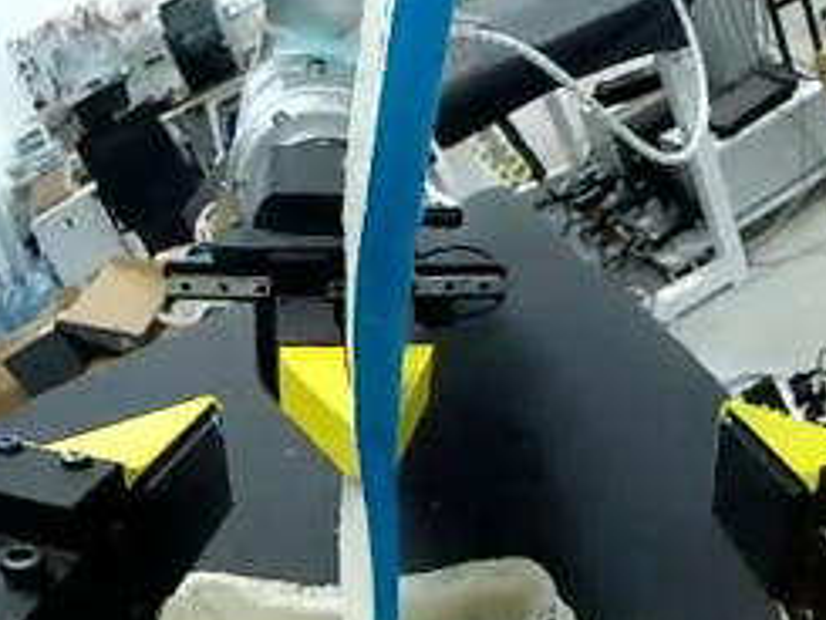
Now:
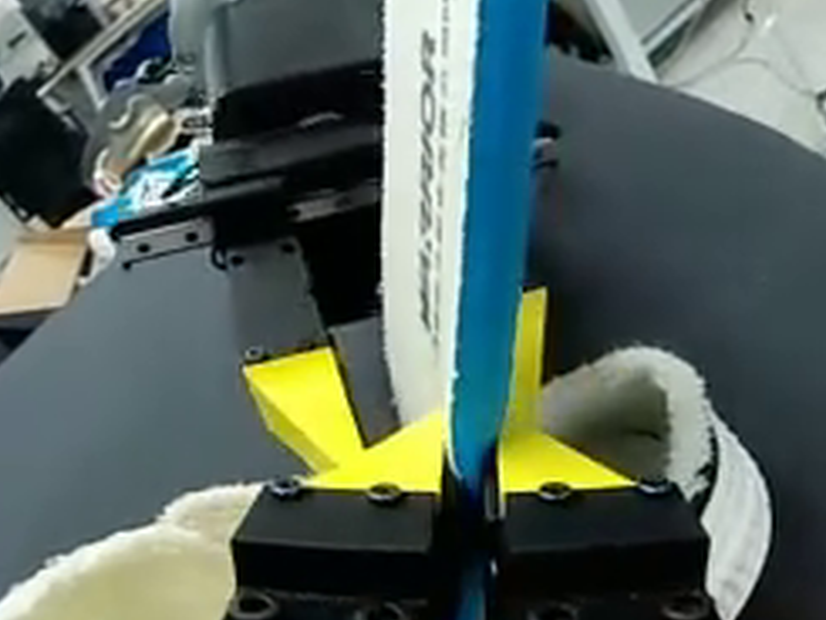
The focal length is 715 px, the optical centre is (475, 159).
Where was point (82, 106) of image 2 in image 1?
[202, 141]
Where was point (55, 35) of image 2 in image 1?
[191, 66]
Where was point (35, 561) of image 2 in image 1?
hidden
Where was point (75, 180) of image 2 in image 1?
[178, 212]
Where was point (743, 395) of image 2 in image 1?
[607, 596]
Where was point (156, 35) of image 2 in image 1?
hidden
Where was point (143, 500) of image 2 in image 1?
hidden
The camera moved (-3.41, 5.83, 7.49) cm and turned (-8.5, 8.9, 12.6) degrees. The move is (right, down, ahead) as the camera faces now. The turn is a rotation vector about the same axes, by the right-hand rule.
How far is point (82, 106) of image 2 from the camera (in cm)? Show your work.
Same point in image 1: (202, 141)
Lens distortion: too large to triangulate
Depth by eye ≈ 388.6 cm
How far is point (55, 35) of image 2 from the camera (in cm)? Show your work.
Same point in image 1: (191, 66)
Lens distortion: too large to triangulate
Depth by eye ≈ 378.0 cm
